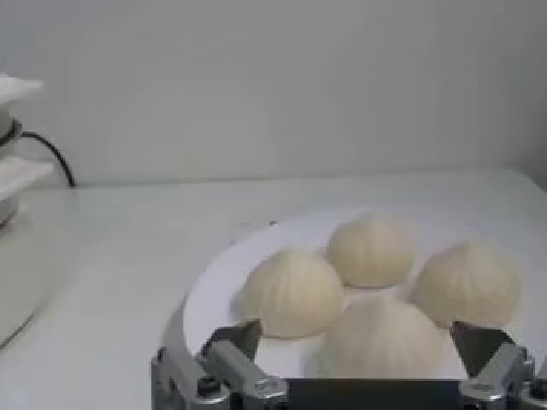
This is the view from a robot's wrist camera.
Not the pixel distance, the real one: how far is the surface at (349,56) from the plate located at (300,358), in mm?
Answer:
Straight line: 413 millimetres.
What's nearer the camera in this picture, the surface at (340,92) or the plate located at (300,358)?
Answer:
It looks like the plate located at (300,358) is nearer.
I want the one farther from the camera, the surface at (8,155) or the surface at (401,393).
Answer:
The surface at (8,155) is more distant.
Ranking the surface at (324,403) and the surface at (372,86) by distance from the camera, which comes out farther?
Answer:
The surface at (372,86) sits farther back.
